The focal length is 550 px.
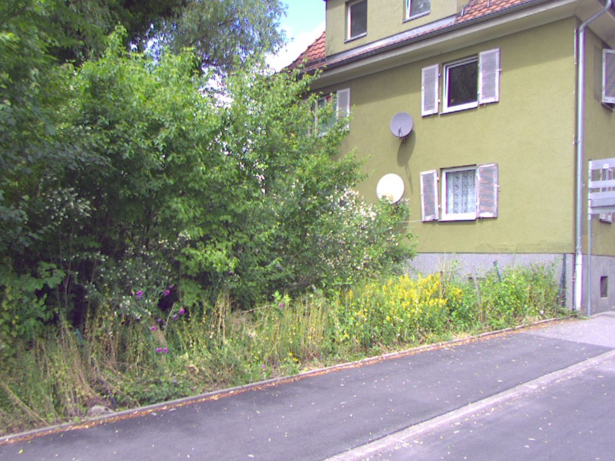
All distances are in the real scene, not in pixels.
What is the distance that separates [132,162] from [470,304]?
21.1ft

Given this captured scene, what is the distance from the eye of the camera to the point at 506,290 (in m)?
11.6

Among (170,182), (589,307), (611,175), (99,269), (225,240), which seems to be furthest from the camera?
(611,175)

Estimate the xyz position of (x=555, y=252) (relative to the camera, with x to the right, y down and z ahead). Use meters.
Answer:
(5.49, 0.50, 13.51)

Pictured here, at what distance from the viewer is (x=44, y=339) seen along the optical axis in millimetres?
6314

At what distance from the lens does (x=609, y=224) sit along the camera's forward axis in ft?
49.2

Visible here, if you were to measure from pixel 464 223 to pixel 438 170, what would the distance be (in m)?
1.54

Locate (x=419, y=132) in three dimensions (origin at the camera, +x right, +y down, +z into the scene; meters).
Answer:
(2.97, -2.58, 15.81)

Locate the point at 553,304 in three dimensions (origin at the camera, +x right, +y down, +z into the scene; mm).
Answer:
(5068, 1510, 12503)

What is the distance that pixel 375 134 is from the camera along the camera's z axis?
54.8 ft

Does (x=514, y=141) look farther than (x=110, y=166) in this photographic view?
Yes

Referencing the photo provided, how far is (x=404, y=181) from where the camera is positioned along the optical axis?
15654 mm

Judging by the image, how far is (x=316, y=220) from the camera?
9.19 m

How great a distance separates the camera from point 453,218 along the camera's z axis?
15.2m

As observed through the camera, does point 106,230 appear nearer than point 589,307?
Yes

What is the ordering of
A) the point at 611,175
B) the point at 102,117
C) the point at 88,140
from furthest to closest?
the point at 611,175
the point at 102,117
the point at 88,140

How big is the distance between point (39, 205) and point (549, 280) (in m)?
10.7

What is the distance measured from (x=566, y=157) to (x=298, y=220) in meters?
7.21

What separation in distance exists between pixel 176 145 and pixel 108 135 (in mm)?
786

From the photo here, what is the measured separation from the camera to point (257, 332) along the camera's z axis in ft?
21.9

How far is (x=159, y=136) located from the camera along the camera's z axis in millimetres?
6299

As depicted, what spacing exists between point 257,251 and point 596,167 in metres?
9.61

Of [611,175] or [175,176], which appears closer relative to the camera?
[175,176]
